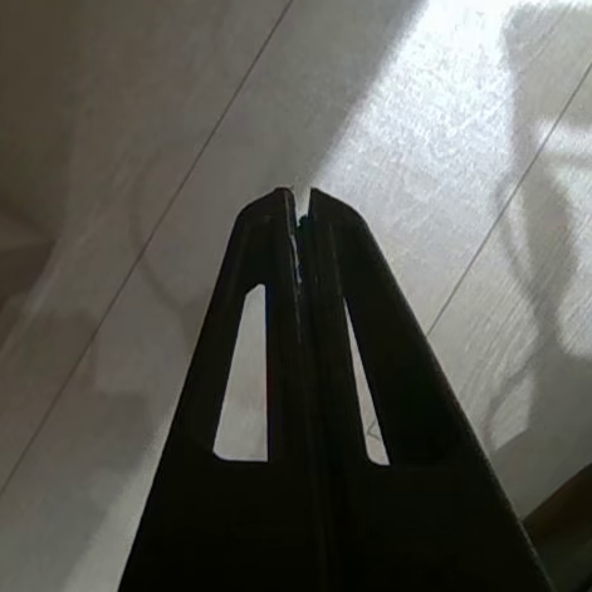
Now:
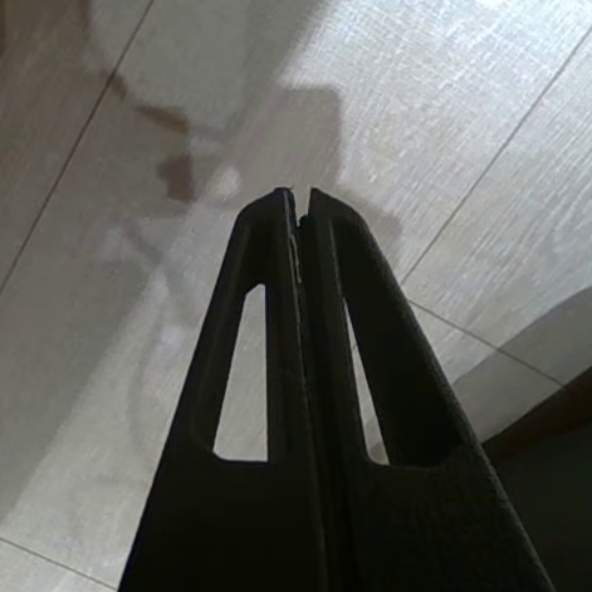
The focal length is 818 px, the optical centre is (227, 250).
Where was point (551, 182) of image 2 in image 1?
[484, 336]
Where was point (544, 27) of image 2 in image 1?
[463, 215]
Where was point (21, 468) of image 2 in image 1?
out of view
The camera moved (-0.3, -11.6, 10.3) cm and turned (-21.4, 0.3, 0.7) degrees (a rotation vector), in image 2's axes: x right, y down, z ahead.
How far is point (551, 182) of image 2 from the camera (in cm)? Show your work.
Same point in image 1: (484, 336)
Lens distortion: small
With the camera's turn undone = (484, 336) rotated by (21.4, -0.3, -0.7) degrees = (487, 22)
Disparity in y = 22 − 182 = -160 px
Pixels from centre = 22 − 250 = -228 px
Depth = (focal length × move down − pixels from centre × move ahead) ÷ disparity = (818 × (-11.6) − (-228) × 10.3) ÷ (-160) = (-9488.8 − (-2348.4)) ÷ (-160) = -7140.4 ÷ (-160) = 44.6 cm
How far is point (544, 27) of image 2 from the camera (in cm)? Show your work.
Same point in image 1: (463, 215)
Lens distortion: small
With the camera's turn undone = (463, 215) rotated by (21.4, -0.3, -0.7) degrees = (478, -115)
Disparity in y = -115 − 27 = -142 px
Pixels from centre = -115 − 250 = -365 px
Depth = (focal length × move down − pixels from centre × move ahead) ÷ disparity = (818 × (-11.6) − (-365) × 10.3) ÷ (-142) = (-9488.8 − (-3759.5)) ÷ (-142) = -5729.3 ÷ (-142) = 40.3 cm
